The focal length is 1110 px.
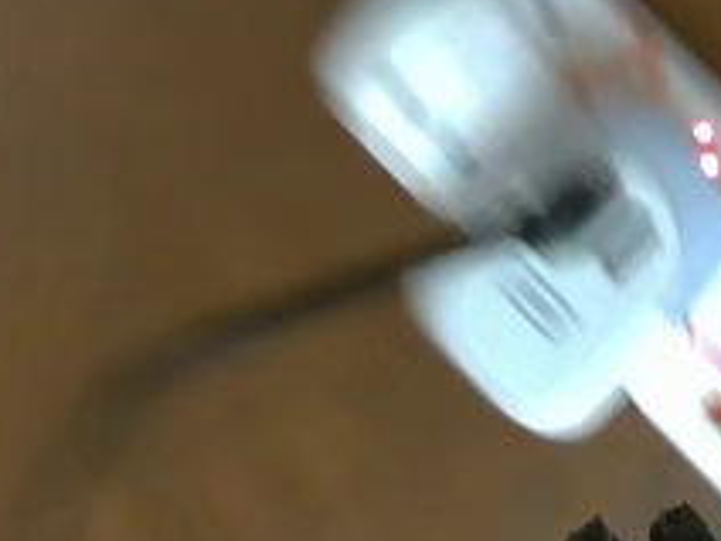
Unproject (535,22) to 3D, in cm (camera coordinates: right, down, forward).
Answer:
(4.1, -5.7, 25.0)

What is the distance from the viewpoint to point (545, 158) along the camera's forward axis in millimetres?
231

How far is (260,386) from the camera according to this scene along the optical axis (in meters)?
0.308

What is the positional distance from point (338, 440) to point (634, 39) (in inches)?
5.11

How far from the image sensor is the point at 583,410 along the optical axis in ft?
0.726

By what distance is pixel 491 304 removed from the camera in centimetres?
22.6

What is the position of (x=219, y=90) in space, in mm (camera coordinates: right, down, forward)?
(-36, -49, 309)

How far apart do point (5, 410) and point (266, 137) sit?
0.110 m

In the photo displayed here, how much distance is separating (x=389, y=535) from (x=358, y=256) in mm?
73

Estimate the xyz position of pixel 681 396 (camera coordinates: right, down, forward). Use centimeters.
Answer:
(7.2, 2.8, 24.0)

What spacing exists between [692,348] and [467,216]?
5.9 cm

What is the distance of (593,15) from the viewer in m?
0.250

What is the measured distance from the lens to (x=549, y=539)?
0.279m

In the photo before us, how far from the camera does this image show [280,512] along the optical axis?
1.007ft

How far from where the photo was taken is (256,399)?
0.308 metres

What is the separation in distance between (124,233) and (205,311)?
0.032 meters

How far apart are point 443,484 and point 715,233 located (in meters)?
0.109

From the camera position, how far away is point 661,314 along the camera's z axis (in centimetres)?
21.6
